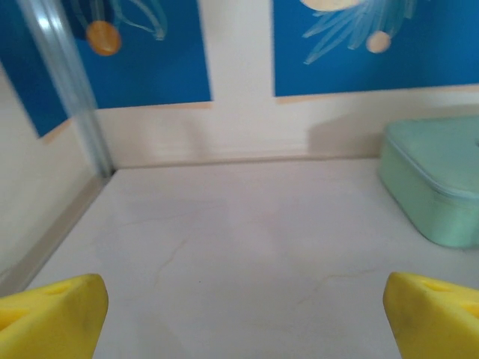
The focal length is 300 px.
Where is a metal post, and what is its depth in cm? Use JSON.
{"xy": [71, 97], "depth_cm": 57.7}
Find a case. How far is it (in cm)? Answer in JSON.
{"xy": [434, 179], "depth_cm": 38.2}
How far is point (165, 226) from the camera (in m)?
0.480
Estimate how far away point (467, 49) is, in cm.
51.9
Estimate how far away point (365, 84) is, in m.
0.563
